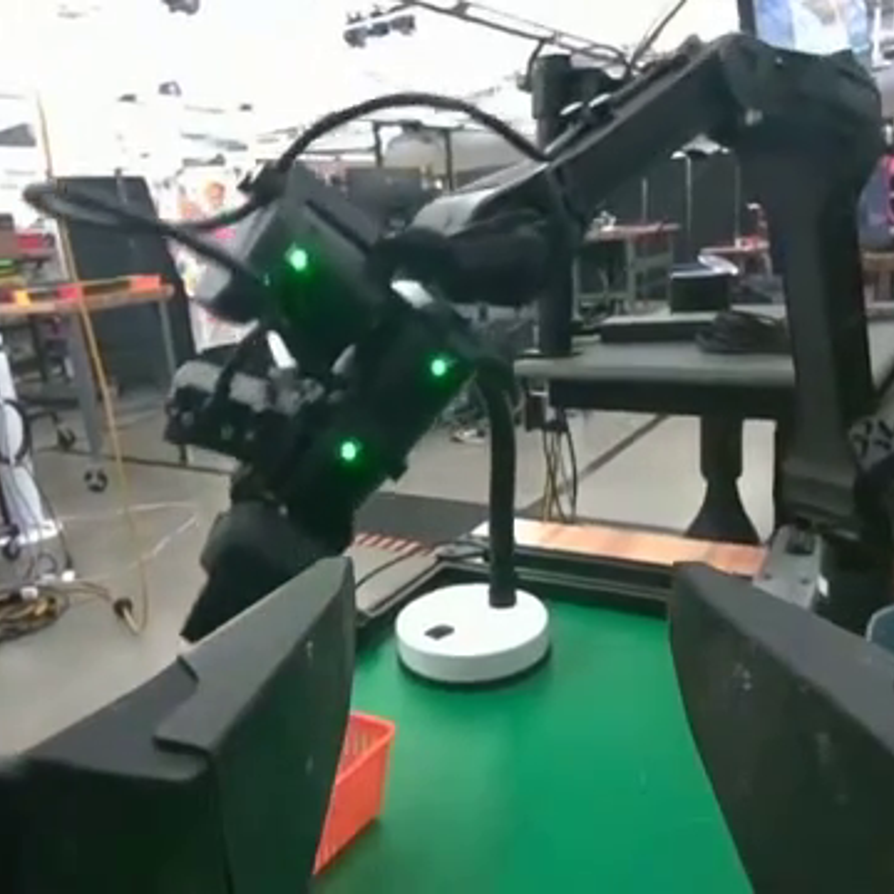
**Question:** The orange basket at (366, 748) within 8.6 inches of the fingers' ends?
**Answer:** No

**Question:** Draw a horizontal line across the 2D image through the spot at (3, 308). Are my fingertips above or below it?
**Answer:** Below

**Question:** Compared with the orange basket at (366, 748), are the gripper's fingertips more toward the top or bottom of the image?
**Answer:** Top

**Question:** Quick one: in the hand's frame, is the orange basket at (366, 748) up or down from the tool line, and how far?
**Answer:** 10.8 inches down

